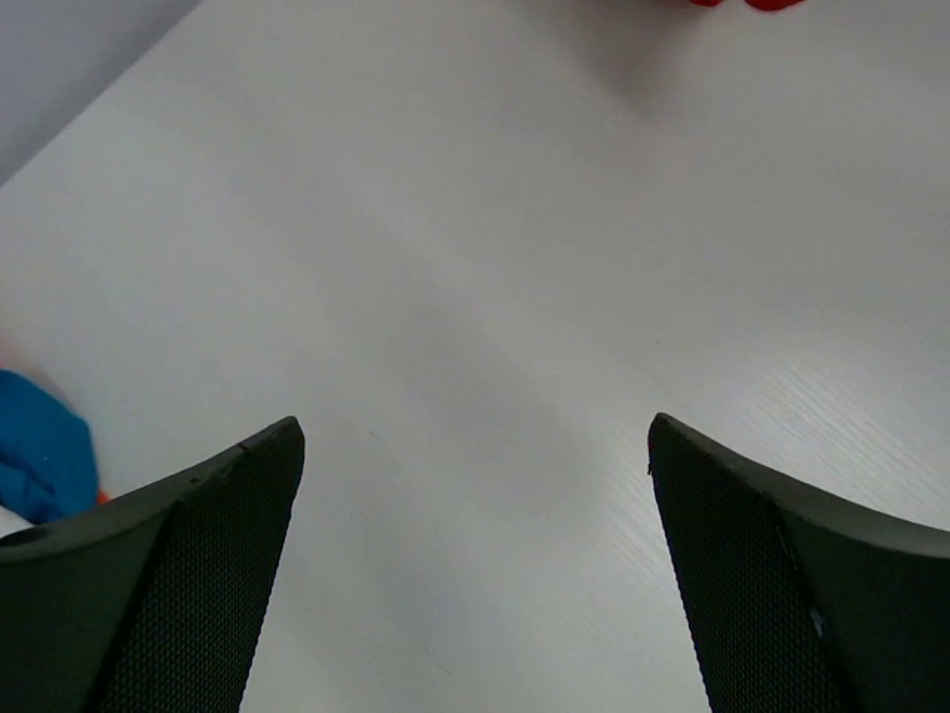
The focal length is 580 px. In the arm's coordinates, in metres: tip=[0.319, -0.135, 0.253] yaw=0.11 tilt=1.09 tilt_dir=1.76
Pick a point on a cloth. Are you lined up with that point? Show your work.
Cloth: at (48, 459)
Where the gripper would land, going straight down: (532, 460)
Error right in the image ≈ -0.336 m
Error up in the image ≈ 0.003 m
Image right, in the arm's axes = (cos(yaw), sin(yaw)) = (cos(0.11), sin(0.11)) = (0.994, 0.110)
Image up, in the arm's axes = (-sin(yaw), cos(yaw)) = (-0.110, 0.994)
Move = error right · image right + error up · image up = -0.336 · (0.994, 0.110) + 0.003 · (-0.110, 0.994) = (-0.334, -0.034) m
New position = tip + move = (0.319, -0.135) + (-0.334, -0.034) = (-0.015, -0.169) m
Length of the move = √((-0.334)² + (-0.034)²) = 0.336 m
Lined up (within 0.02 m)? 0.336 ≥ 0.02, so no
